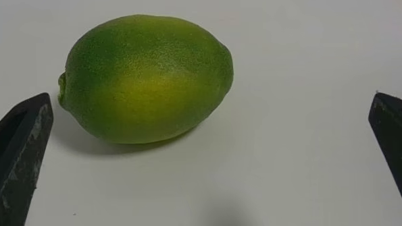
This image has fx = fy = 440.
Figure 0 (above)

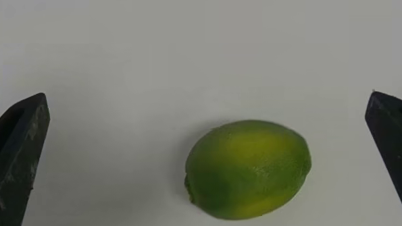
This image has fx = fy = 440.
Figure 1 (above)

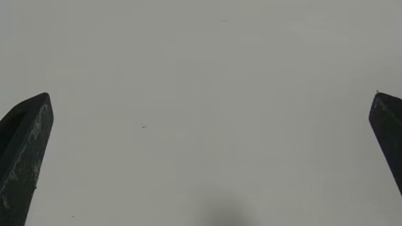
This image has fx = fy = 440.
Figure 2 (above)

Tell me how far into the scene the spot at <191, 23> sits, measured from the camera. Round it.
31 centimetres
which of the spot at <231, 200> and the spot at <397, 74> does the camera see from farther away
the spot at <397, 74>
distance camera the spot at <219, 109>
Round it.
25 centimetres
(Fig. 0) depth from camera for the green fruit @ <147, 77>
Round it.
19 centimetres
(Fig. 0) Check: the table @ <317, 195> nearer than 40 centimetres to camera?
yep
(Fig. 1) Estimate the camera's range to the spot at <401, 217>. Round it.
30 centimetres
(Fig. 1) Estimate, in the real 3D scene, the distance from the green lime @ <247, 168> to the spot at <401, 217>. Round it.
12 centimetres
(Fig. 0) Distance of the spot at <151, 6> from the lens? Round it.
32 centimetres
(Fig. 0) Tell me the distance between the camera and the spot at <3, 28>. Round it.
32 centimetres
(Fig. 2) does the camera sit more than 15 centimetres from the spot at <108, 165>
yep
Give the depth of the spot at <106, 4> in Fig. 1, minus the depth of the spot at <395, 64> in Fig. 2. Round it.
13 centimetres
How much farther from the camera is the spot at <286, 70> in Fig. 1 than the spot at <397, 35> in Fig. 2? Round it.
5 centimetres
